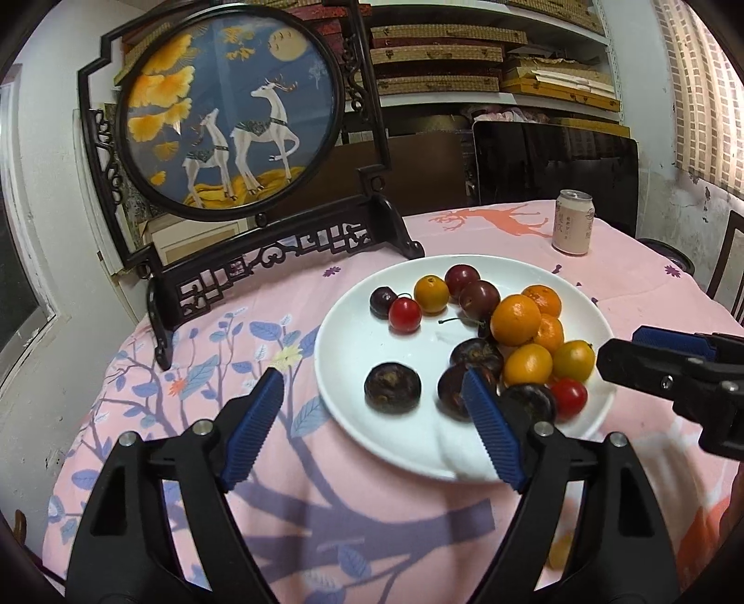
the dark fruit at <391, 384>/the pale drink can closer to camera - the dark fruit
the dark fruit at <391, 384> width (real) - 4.0cm
